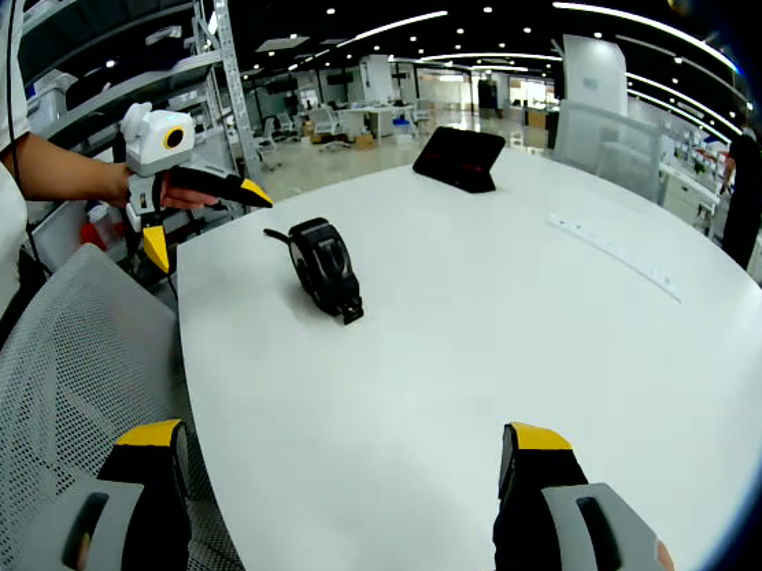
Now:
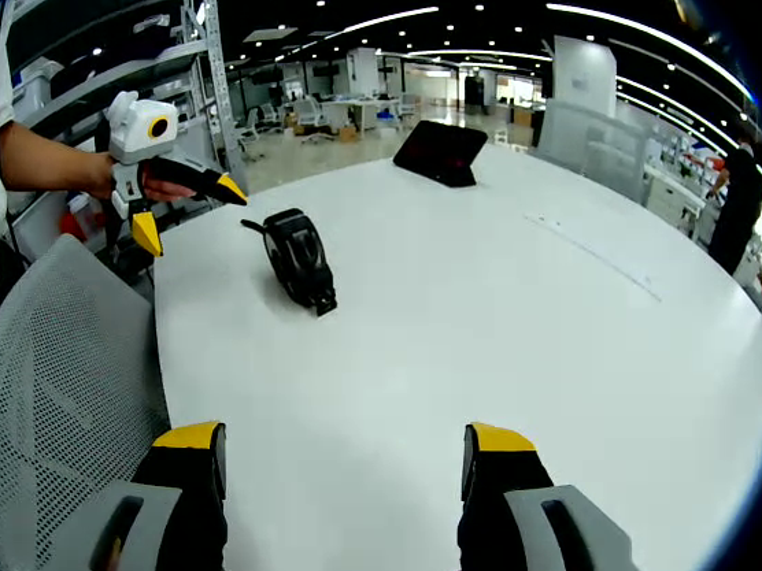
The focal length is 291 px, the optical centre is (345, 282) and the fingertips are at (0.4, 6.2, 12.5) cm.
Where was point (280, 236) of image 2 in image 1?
[306, 245]
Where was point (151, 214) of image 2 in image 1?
[161, 228]
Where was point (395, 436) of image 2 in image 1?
[423, 440]
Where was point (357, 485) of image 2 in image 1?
[383, 490]
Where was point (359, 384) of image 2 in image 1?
[388, 390]
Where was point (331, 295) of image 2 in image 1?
[358, 304]
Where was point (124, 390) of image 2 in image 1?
[148, 399]
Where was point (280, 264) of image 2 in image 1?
[306, 274]
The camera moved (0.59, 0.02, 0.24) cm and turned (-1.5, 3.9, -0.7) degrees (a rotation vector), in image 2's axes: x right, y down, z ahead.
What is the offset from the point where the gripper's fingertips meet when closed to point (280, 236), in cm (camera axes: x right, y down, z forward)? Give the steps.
In image 1: (306, 245)
Lens distortion: small
With the camera's turn undone = (306, 245) rotated by (1.5, -3.9, 0.7) degrees = (286, 236)
Disparity in x = 286 - 280 = 6 px, too small to triangulate
Estimated depth ≈ 27.3 cm
Right of the camera ≈ -6.3 cm
Down from the camera ≈ -4.4 cm
Offset = (right, down, depth) - fingertips = (-6.3, -4.4, 27.3) - (0.4, 6.2, 12.5) = (-6.7, -10.6, 14.8) cm
Between the fingers? no
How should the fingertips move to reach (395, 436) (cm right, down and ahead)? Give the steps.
In image 1: (423, 440)
Lens distortion: too large to triangulate
Estimated depth ≈ 17.9 cm
Right of the camera ≈ 3.5 cm
Down from the camera ≈ 10.6 cm
Offset = (right, down, depth) - fingertips = (3.5, 10.6, 17.9) - (0.4, 6.2, 12.5) = (3.1, 4.4, 5.4) cm
Between the fingers? no
